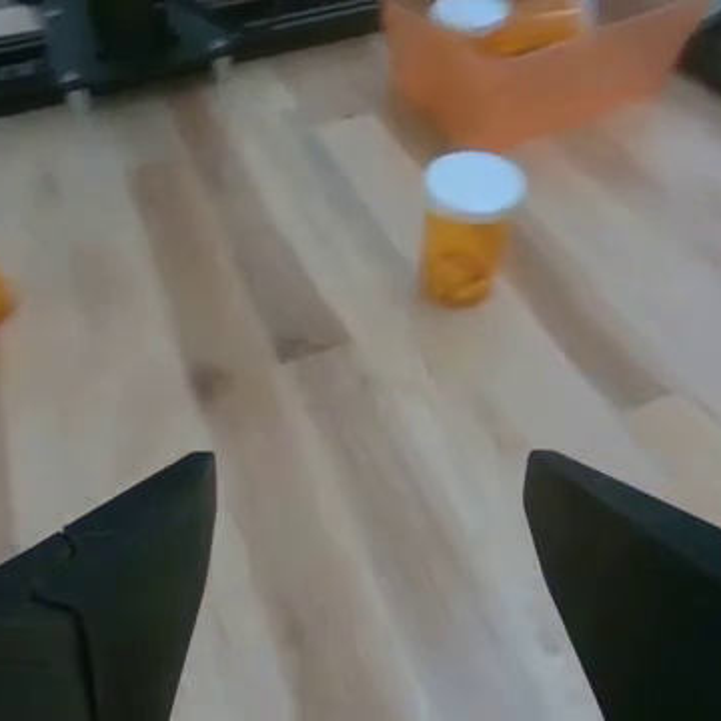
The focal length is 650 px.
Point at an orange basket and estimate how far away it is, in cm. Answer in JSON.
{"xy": [497, 99], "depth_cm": 38.6}
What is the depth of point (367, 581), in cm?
25.2
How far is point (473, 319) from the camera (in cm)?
33.3
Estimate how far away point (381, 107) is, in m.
0.458
